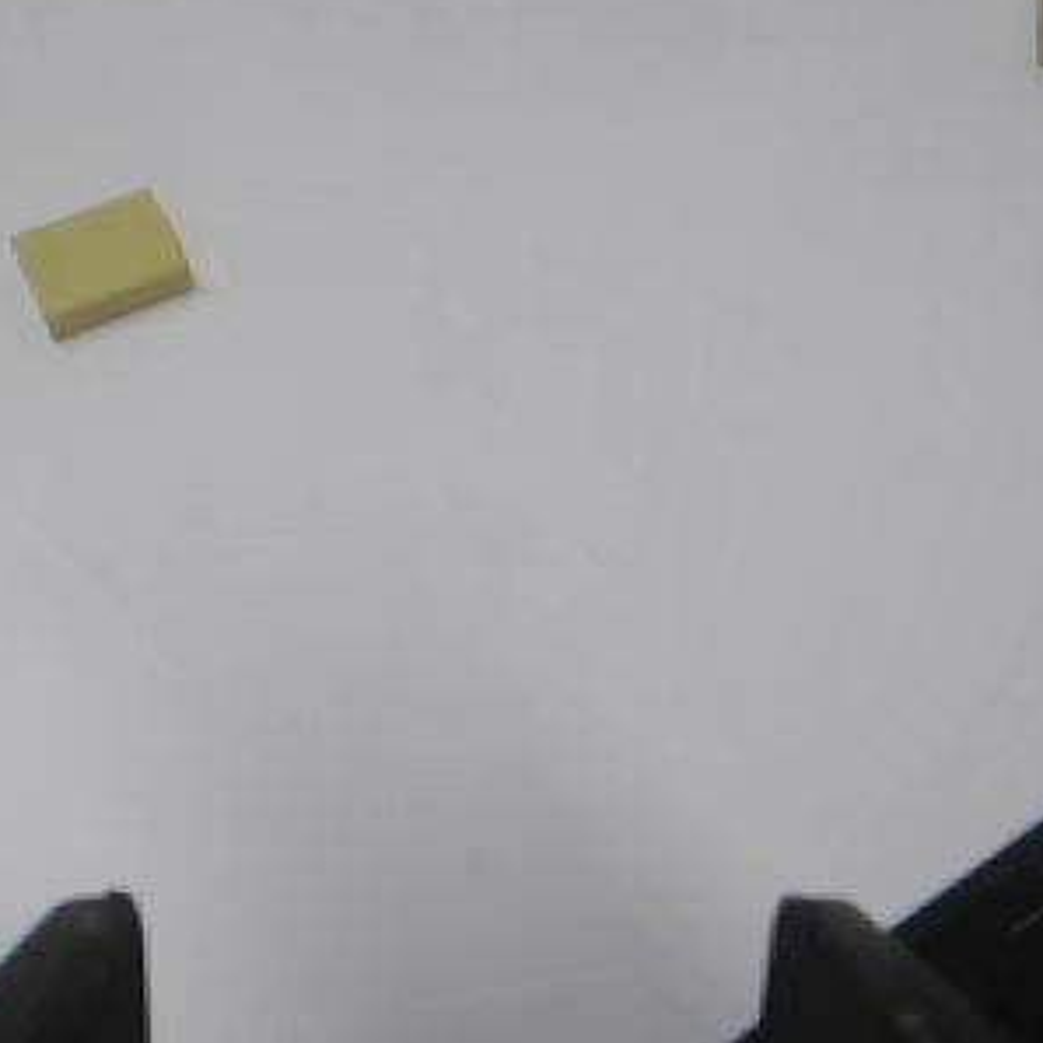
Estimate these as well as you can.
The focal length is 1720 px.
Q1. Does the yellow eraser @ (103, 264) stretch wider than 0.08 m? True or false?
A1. false

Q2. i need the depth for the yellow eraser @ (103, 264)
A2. 0.357 m

